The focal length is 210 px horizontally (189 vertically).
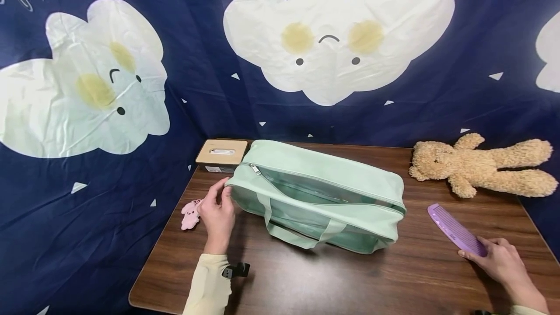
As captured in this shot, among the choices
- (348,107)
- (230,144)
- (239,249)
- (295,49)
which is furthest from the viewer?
(230,144)

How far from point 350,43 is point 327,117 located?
24.2cm

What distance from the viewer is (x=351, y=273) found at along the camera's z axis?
500mm

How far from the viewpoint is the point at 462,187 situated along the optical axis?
0.57m

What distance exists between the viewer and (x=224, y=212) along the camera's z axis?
0.41 metres

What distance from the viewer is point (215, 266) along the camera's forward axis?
37.1 cm

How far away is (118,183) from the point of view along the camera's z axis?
0.44 m

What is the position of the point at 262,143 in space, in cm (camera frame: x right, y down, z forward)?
(-5.5, -3.2, 45.8)

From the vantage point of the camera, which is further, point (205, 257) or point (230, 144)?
point (230, 144)

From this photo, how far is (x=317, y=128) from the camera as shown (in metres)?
0.71

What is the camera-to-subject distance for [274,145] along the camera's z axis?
433 millimetres

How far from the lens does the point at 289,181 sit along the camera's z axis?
65.1 cm

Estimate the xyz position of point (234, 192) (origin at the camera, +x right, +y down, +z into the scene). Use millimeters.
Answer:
(-131, 99, 510)

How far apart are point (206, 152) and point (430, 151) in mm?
719

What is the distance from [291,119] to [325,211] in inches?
16.48

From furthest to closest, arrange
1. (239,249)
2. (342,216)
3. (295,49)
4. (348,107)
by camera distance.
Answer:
(348,107) > (239,249) > (295,49) > (342,216)

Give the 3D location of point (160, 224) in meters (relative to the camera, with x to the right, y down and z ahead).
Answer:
(-0.373, 0.220, 0.602)

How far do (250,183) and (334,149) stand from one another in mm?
437

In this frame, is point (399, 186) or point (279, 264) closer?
point (399, 186)

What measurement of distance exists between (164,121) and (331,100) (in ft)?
1.57

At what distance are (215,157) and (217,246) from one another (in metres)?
0.38

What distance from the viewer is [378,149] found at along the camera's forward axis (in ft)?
2.48

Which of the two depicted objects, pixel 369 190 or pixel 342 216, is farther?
pixel 369 190
